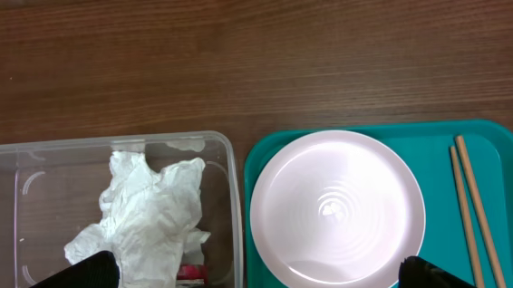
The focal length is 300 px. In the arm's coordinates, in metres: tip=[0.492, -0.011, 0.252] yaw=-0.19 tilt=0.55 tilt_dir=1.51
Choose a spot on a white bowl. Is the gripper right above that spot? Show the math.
White bowl: pixel (338, 204)
Spot straight below the gripper: (275, 212)
Offset right in the image ≈ 0.072 m
Offset up in the image ≈ 0.011 m
Image right, in the arm's axes = (cos(yaw), sin(yaw)) = (cos(-0.19), sin(-0.19)) = (0.982, -0.189)
Image up, in the arm's axes = (-sin(yaw), cos(yaw)) = (0.189, 0.982)
Move = offset right · image right + offset up · image up = 0.072 · (0.982, -0.189) + 0.011 · (0.189, 0.982) = (0.073, -0.003) m
Goal = tip + move = (0.492, -0.011) + (0.073, -0.003) = (0.565, -0.014) m
Distance to move = √(0.073² + (-0.003)²) = 0.073 m
Lined up (within 0.02 m)? 0.073 ≥ 0.02, so no
